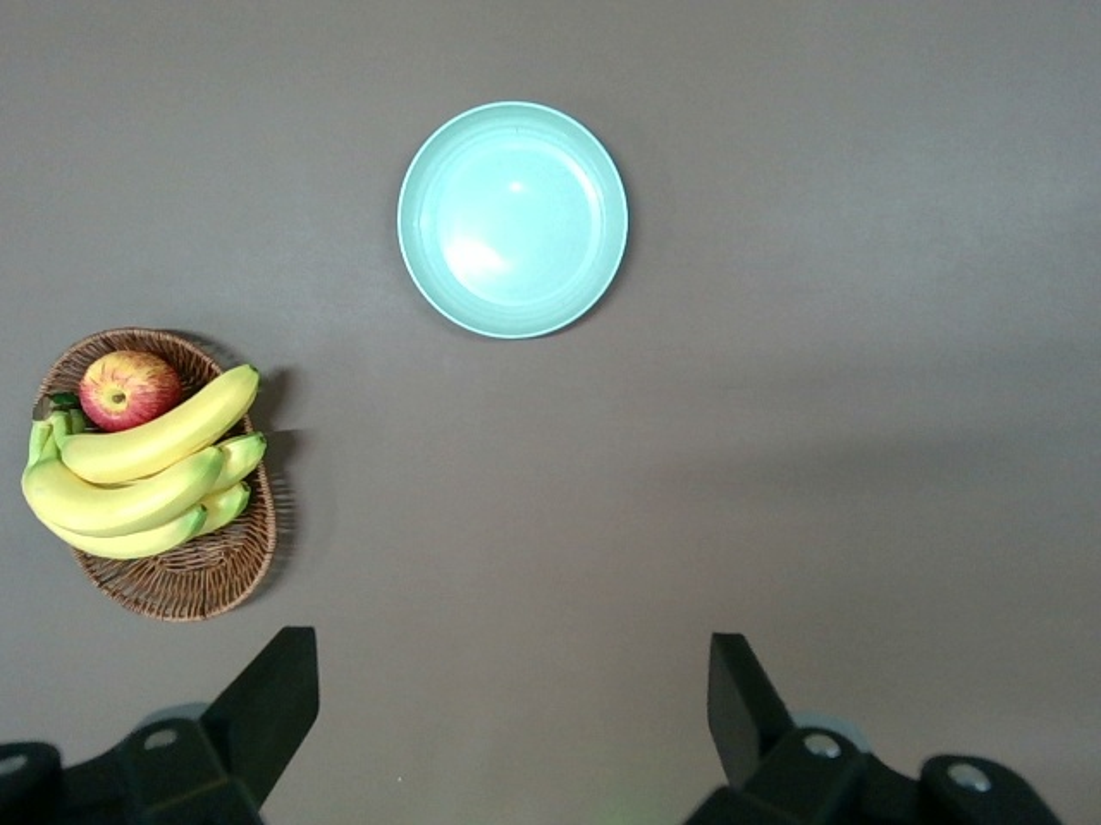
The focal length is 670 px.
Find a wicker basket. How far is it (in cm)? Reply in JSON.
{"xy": [200, 580], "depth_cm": 64.5}
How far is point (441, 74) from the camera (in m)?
0.577
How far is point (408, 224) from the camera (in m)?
0.578
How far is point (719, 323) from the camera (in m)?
0.604
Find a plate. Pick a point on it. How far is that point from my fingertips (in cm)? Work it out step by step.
Where the fingertips would meet: at (514, 671), depth ≈ 16.4 cm
Plate: at (513, 198), depth ≈ 58.7 cm
Ahead = object depth - fingertip depth = 58.7 - 16.4 = 42.3 cm
Right of the fingertips ≈ -2.7 cm
Down from the fingertips ≈ -25.8 cm
Distance = √(ahead² + right² + down²) = √(42.3² + (-2.7)² + (-25.8)²) = 49.6 cm
